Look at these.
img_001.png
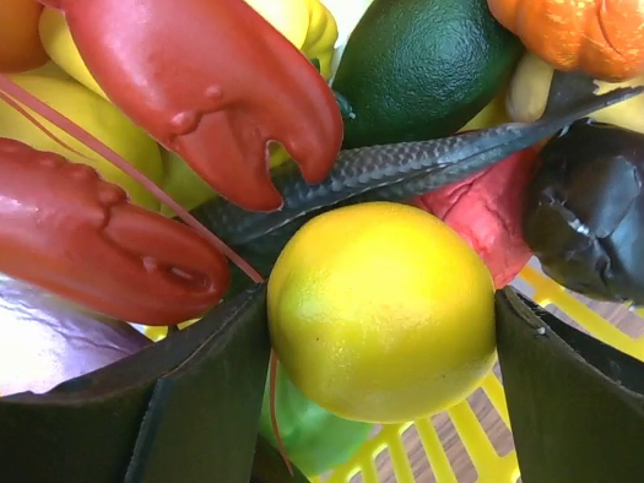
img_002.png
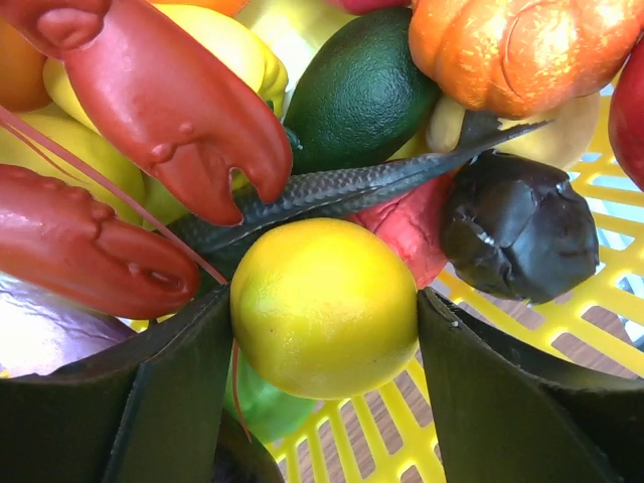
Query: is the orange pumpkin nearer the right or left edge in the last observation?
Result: right
